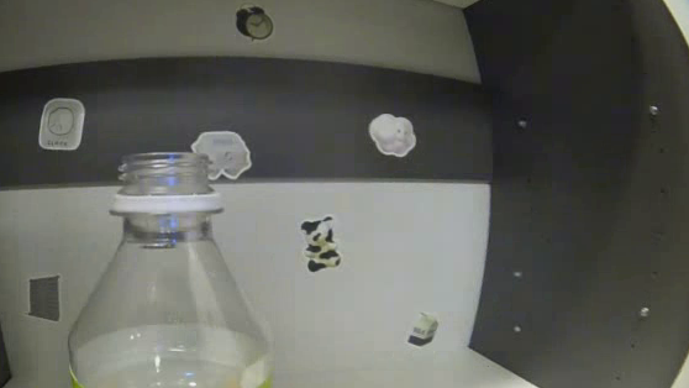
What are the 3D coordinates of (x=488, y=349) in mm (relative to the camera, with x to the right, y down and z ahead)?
(175, 176, 388)

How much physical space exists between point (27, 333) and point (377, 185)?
13.24 inches

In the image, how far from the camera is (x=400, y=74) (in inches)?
14.51

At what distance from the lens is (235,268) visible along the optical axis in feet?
0.974

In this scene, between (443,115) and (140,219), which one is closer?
(140,219)

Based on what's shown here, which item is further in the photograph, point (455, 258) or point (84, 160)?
point (455, 258)

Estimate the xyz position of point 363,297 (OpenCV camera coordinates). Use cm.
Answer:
(2.2, 10.3, 35.1)

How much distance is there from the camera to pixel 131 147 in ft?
0.860

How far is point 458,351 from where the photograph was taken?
41.0 centimetres

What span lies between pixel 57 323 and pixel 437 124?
0.402 meters

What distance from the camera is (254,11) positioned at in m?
0.311

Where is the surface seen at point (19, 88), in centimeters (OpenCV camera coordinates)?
(-24.2, -10.6, 22.2)

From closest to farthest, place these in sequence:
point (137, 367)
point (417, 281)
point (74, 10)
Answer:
point (137, 367), point (74, 10), point (417, 281)

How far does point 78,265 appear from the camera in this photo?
24.4 cm

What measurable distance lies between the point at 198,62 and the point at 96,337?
26.6 centimetres

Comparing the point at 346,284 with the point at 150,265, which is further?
the point at 346,284

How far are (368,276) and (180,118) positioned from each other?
0.726 ft

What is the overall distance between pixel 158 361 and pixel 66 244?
22.6 centimetres

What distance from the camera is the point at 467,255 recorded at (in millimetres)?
406

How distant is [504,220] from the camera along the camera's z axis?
1.285ft

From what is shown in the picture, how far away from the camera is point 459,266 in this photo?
15.84 inches

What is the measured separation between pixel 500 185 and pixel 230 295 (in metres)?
0.357

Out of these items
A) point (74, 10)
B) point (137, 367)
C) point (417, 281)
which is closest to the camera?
point (137, 367)
